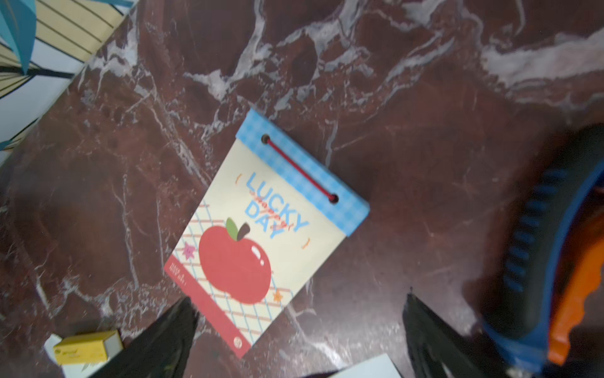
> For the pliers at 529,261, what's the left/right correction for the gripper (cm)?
Best guess: 11.0 cm right.
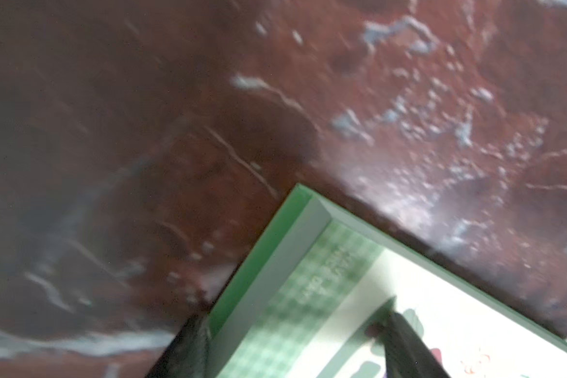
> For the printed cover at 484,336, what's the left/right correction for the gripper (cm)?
Best guess: 6.2 cm right.
